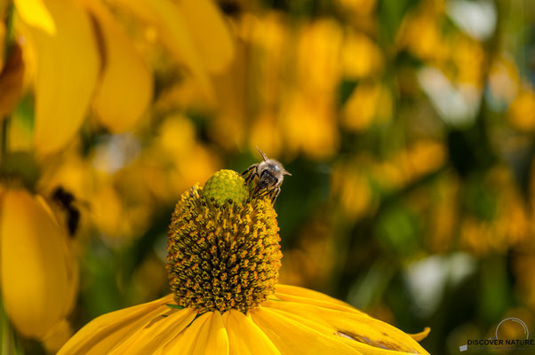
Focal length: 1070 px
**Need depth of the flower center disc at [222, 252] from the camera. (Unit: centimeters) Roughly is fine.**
Approximately 17 centimeters.

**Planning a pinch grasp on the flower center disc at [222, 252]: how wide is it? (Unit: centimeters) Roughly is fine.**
Around 2 centimeters, I'd say.

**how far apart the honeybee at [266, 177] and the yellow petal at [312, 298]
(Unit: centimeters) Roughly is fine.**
roughly 3 centimeters

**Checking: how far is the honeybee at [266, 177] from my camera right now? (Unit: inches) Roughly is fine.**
Maybe 8 inches.

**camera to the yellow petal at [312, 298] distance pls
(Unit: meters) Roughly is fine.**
Depth: 0.17 meters.

